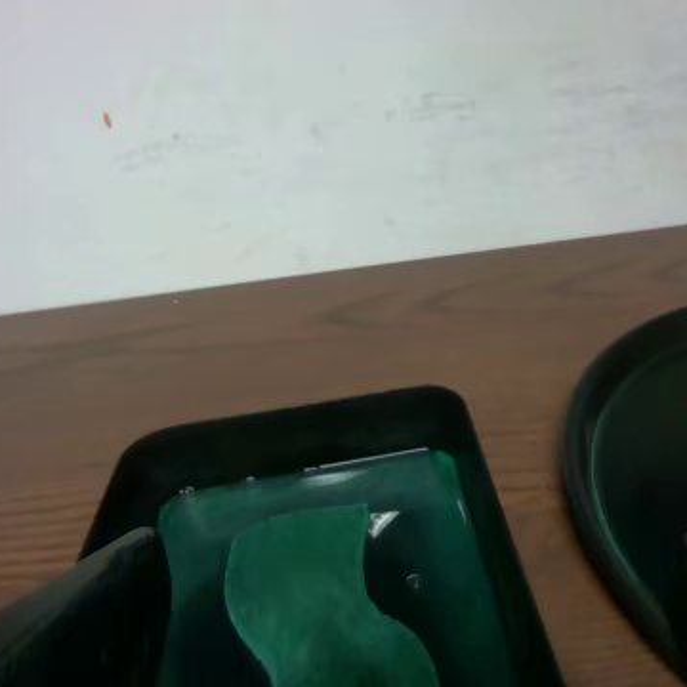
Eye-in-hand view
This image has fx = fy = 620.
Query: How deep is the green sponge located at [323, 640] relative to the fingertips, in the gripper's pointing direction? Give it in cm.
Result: 9.5
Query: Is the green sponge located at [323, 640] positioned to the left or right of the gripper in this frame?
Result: left
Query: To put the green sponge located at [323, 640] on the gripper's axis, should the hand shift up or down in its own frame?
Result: down
